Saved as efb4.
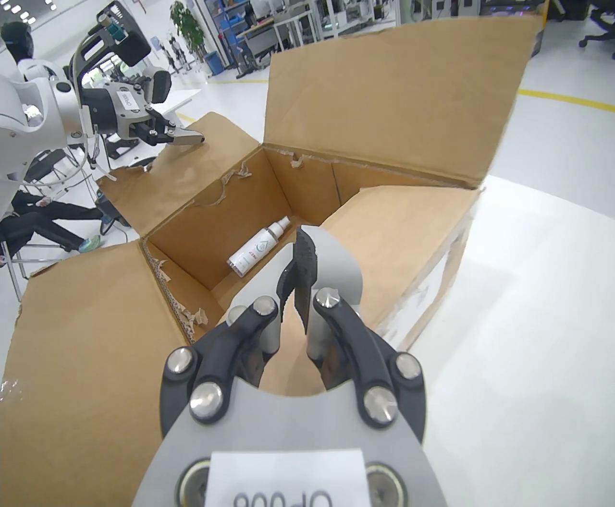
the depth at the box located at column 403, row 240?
Approx. 6.8 inches
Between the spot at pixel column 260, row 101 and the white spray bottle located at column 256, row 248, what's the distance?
Approx. 135.0 inches
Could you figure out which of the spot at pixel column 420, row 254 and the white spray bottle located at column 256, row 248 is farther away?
The white spray bottle located at column 256, row 248
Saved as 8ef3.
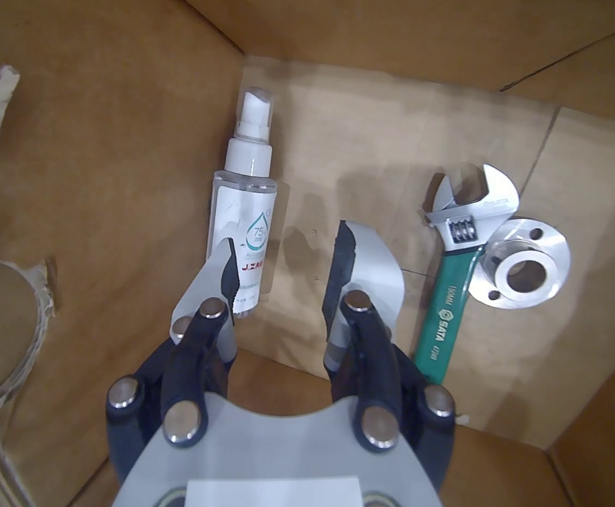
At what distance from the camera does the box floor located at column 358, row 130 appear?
Approx. 6.0 inches
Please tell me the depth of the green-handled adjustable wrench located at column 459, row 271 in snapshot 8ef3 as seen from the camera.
Approx. 6.1 inches
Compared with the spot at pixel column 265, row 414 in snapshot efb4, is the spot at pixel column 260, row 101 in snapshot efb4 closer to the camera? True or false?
False
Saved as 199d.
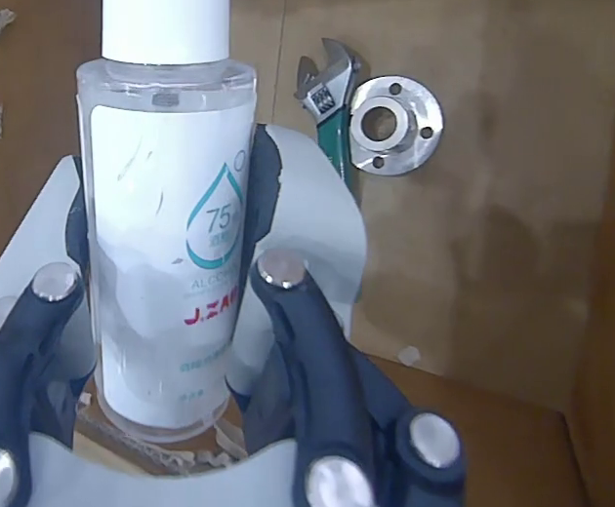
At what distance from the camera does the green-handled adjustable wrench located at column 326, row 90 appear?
Approx. 10.8 inches
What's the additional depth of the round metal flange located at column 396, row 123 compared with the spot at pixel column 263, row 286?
Approx. 6.7 inches
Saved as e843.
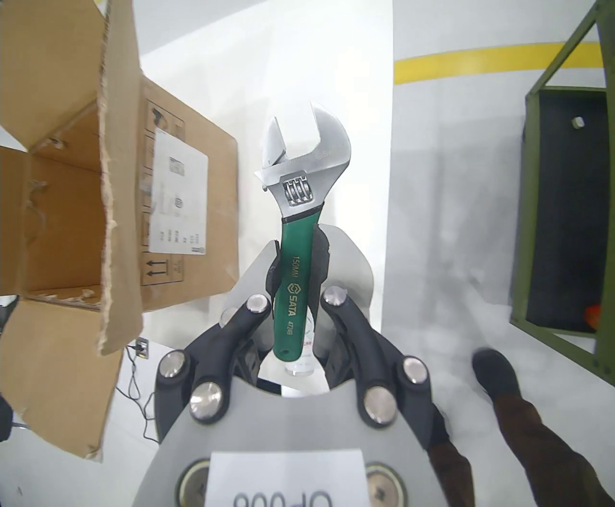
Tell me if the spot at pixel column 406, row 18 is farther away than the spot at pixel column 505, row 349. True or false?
True
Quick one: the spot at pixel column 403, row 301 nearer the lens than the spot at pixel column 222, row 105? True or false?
False
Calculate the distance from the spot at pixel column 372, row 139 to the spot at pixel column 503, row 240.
Approx. 27.4 inches
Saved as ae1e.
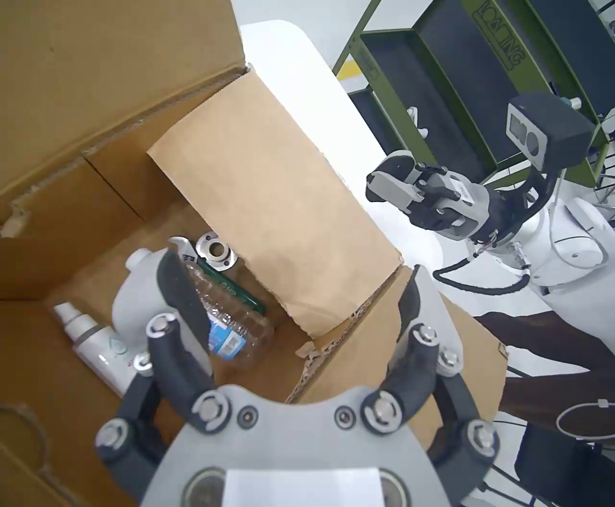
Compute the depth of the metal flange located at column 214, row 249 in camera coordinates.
Approx. 12.6 inches
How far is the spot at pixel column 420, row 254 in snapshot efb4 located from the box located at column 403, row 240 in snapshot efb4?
Approx. 0.7 inches
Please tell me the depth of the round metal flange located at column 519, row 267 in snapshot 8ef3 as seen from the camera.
Approx. 5.8 inches
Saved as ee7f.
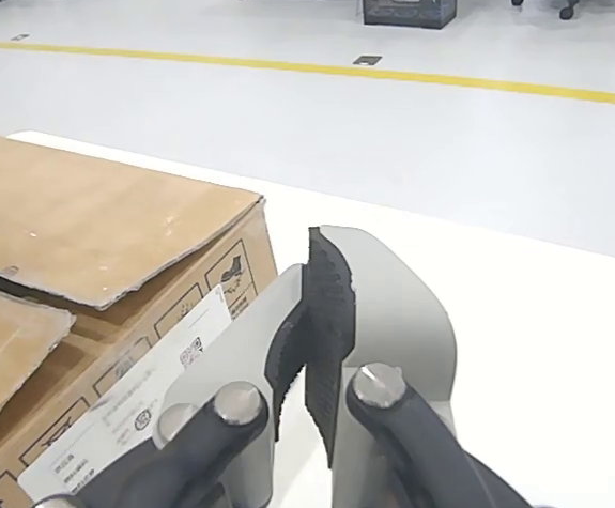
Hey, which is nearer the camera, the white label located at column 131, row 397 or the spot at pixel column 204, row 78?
The white label located at column 131, row 397
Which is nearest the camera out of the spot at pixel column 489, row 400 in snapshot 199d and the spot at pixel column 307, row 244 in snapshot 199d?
The spot at pixel column 307, row 244 in snapshot 199d
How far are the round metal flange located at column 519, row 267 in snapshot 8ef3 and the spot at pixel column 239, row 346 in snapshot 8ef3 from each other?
Approx. 8.2 inches
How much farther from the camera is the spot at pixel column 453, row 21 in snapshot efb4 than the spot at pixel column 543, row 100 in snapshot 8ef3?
1.3 inches
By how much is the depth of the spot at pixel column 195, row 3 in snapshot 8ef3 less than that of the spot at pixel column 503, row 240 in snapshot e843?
23.6 inches
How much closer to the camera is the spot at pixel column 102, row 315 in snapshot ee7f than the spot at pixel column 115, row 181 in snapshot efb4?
4.4 inches
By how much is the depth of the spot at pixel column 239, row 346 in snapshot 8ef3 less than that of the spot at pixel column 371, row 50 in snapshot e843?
2.2 inches
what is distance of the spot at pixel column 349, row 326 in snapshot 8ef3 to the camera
Approx. 3.3 inches
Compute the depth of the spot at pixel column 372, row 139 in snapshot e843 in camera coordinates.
Approx. 11.1 inches
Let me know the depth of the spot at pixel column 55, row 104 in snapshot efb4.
Approx. 9.2 inches
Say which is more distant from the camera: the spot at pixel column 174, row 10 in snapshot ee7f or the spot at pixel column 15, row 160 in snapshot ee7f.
The spot at pixel column 174, row 10 in snapshot ee7f
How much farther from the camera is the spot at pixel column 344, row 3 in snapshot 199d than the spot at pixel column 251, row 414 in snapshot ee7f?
7.7 inches
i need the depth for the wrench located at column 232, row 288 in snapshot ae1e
Approx. 12.5 inches
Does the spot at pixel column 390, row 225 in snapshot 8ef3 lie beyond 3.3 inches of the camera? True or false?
True
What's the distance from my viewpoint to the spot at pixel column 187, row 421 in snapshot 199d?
Approx. 5.1 inches
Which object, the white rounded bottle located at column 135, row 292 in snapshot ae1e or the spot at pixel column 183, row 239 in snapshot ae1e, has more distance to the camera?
The spot at pixel column 183, row 239 in snapshot ae1e
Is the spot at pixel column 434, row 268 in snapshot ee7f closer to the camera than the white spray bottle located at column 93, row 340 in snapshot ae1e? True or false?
False
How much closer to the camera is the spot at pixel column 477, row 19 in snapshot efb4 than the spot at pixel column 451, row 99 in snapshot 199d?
4.7 inches
